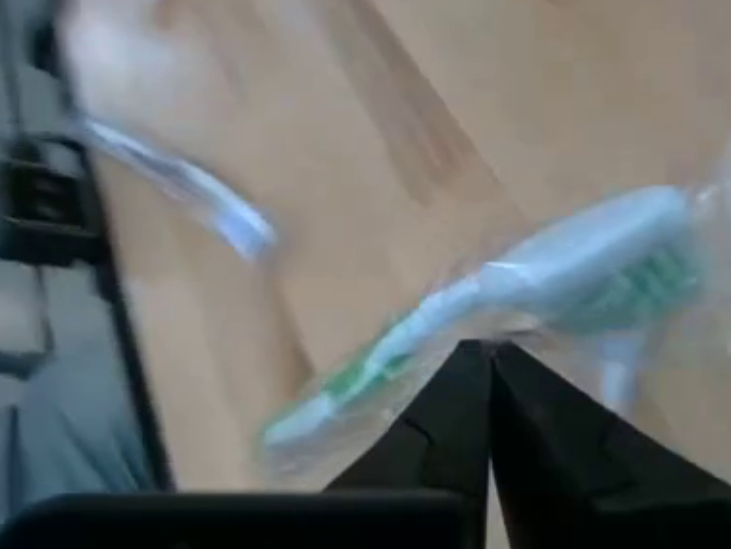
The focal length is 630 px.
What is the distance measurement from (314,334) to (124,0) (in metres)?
0.27

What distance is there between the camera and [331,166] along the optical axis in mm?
235

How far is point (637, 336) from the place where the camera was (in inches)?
5.89

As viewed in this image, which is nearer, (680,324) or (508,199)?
(680,324)

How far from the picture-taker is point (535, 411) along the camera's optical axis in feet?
0.24

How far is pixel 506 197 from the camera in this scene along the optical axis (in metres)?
0.18

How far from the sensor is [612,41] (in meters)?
0.16

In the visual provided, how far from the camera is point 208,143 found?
293mm

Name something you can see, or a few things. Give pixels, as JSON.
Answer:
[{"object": "green toothbrush", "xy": [576, 274]}]

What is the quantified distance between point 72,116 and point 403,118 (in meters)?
0.27

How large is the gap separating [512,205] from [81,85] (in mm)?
323

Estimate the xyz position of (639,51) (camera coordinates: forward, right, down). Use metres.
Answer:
(0.159, 0.074, -0.060)

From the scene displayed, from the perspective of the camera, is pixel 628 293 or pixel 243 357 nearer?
pixel 628 293

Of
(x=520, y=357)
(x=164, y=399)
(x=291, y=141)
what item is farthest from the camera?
(x=164, y=399)

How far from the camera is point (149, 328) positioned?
0.30m

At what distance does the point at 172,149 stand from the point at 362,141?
12.9 centimetres

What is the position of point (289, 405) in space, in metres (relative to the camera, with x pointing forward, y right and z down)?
(0.232, -0.027, 0.048)

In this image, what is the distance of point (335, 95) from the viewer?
0.24 m
